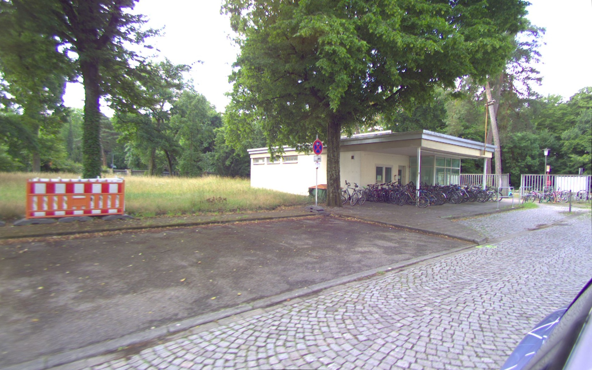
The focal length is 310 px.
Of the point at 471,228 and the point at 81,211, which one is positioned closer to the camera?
the point at 81,211

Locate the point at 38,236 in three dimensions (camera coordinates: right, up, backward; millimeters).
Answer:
(-5488, -1150, -6622)

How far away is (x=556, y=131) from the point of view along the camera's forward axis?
59.5 metres

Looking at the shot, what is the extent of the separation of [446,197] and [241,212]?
476 inches

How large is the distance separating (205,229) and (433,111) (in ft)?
191

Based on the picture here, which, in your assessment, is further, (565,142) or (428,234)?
(565,142)

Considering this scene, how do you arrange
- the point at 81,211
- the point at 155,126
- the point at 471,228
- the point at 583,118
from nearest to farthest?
the point at 81,211, the point at 471,228, the point at 155,126, the point at 583,118

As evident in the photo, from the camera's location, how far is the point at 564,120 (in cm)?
5929

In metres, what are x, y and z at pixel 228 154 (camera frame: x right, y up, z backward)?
(-10.35, 4.15, -49.55)

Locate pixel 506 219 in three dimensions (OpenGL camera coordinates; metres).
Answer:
(9.16, -1.56, -13.10)

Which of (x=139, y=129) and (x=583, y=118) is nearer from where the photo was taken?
(x=139, y=129)

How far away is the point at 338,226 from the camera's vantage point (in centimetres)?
944

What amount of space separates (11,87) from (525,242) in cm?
1698

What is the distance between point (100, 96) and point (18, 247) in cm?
477

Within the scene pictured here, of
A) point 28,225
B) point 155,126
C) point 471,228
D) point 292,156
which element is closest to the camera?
point 28,225

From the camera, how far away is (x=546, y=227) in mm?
11398

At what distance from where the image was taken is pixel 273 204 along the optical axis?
13.0 meters

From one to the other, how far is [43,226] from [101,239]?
6.04 feet

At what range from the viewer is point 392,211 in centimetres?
1309

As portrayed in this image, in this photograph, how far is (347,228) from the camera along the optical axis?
30.2 feet

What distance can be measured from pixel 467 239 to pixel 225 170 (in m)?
45.5

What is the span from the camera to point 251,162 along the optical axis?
29.3 meters

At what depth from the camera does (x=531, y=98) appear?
36549mm
